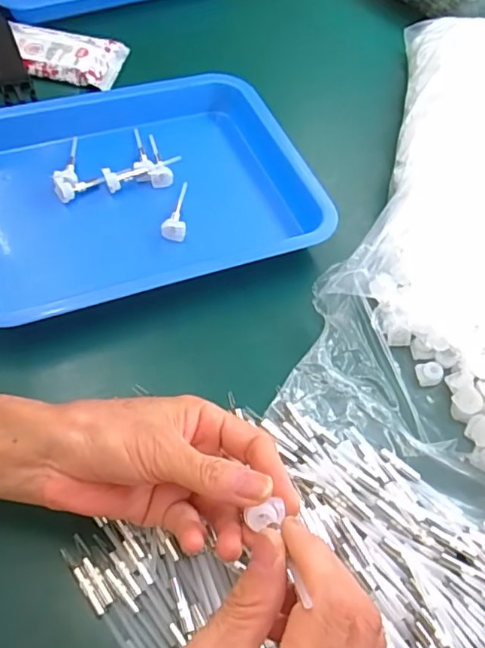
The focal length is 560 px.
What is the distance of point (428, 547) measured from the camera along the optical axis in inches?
12.50

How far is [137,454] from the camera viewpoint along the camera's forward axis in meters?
0.258

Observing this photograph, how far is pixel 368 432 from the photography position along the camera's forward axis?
369 mm

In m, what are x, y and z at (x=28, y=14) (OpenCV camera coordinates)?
(-0.223, -0.320, 0.610)

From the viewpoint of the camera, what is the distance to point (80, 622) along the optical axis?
0.952ft

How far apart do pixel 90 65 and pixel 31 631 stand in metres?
0.504

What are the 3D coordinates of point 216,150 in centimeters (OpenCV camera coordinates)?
(-2.5, -16.9, 56.4)

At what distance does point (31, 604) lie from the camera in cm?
29.5

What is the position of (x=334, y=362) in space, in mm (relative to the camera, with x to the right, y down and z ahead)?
(66, 28, 395)

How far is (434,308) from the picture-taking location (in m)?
0.419

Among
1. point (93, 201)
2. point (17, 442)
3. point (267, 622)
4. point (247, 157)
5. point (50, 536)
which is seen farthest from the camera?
point (247, 157)

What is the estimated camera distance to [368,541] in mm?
312

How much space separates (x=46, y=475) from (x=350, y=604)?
158mm

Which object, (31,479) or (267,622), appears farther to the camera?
(31,479)

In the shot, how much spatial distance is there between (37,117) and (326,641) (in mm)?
473

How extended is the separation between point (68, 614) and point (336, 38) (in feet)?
2.257

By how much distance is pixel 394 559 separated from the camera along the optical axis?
0.309m

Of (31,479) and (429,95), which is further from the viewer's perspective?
(429,95)

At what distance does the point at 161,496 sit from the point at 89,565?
6.4 cm

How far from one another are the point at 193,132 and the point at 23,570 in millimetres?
412

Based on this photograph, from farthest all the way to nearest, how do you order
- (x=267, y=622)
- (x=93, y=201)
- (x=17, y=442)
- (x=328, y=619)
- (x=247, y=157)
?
(x=247, y=157) > (x=93, y=201) > (x=17, y=442) > (x=267, y=622) > (x=328, y=619)

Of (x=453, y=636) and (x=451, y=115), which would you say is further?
(x=451, y=115)

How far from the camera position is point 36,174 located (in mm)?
502
